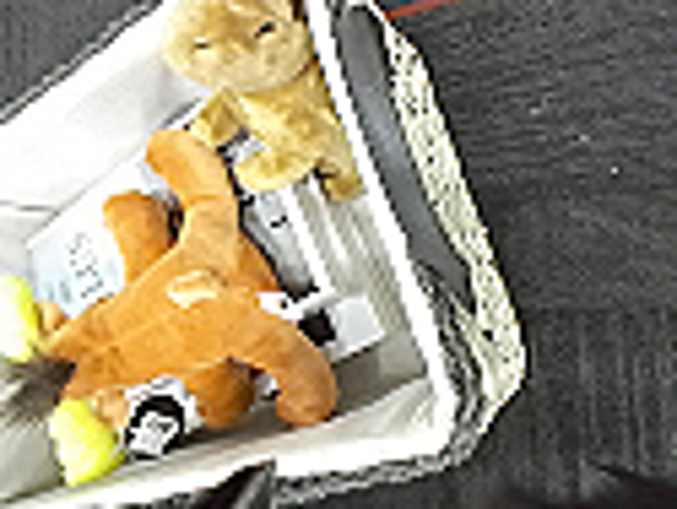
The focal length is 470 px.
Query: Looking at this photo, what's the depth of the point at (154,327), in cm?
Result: 27.6
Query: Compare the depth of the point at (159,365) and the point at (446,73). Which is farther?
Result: point at (446,73)
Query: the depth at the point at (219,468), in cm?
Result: 25.2
